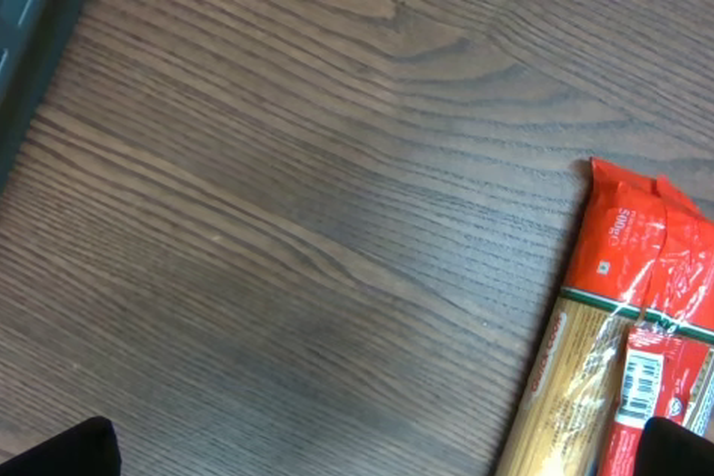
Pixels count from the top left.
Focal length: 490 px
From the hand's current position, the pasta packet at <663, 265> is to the right.
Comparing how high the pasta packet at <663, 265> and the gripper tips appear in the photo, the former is higher.
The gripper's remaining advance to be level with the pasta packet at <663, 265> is 12.5cm.
